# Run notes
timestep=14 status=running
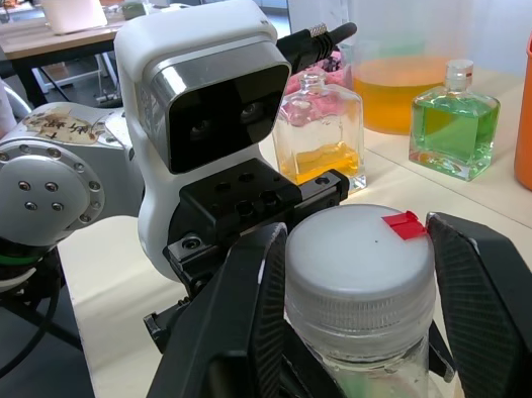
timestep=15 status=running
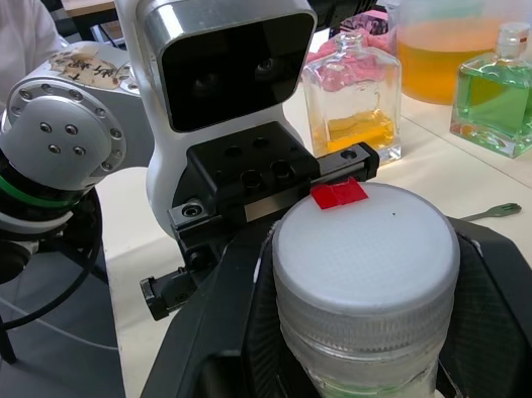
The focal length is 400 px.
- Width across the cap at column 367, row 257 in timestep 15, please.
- 3.4 cm.
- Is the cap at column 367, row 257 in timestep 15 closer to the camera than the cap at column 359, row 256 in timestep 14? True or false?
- True.
